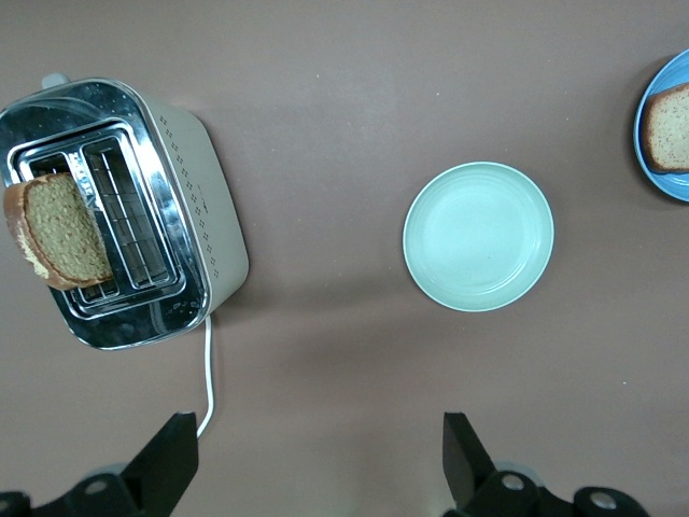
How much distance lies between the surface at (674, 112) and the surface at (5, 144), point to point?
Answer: Roughly 73.6 cm in a straight line.
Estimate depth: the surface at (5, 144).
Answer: 37.3 cm or so.
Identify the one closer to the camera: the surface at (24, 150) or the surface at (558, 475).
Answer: The surface at (24, 150) sits closer.
